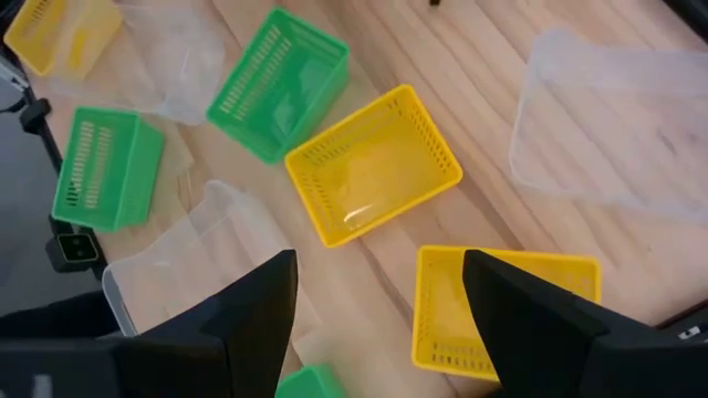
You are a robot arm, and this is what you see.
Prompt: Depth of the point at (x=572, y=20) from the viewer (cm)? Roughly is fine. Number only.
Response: 37

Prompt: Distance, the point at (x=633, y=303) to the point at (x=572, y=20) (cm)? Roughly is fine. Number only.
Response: 29

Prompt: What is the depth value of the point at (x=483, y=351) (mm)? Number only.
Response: 360

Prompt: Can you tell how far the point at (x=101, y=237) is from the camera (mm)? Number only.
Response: 514

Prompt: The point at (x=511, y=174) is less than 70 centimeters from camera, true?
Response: Yes

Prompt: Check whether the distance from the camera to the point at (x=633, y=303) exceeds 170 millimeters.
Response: Yes

